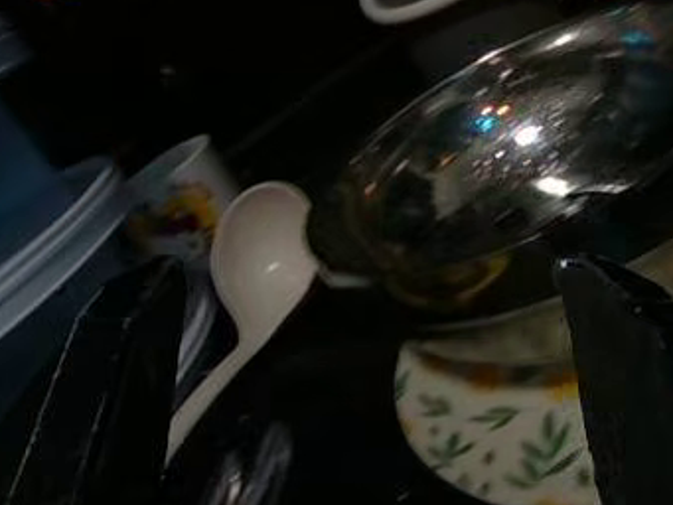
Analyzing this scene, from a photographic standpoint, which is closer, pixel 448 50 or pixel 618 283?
pixel 618 283

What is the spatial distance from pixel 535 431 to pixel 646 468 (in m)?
0.195

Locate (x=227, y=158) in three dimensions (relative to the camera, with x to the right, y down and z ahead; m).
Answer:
(-0.086, -0.075, 0.629)

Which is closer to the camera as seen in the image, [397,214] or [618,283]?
[618,283]

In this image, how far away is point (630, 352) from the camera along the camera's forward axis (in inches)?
3.55

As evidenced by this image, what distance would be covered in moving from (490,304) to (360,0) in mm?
383

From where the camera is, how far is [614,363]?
9.5 cm

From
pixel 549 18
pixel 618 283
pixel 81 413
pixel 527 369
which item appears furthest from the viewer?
pixel 549 18

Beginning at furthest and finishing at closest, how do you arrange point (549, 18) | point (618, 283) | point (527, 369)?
point (549, 18) > point (527, 369) > point (618, 283)

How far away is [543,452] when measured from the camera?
0.264 metres

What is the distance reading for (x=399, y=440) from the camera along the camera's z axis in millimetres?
311

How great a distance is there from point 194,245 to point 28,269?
16.7 cm

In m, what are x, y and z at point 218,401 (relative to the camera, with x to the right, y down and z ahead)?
(-0.061, 0.075, 0.418)

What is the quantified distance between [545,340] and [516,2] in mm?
343

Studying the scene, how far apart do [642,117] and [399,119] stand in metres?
0.111

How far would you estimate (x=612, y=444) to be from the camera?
0.312 ft

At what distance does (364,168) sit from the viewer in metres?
0.343

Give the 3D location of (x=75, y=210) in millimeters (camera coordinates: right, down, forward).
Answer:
(-138, -23, 422)

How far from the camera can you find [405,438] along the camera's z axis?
31.0 cm

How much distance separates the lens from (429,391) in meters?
0.319

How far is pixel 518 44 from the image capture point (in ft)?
1.161

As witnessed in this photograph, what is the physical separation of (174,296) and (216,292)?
0.394 meters
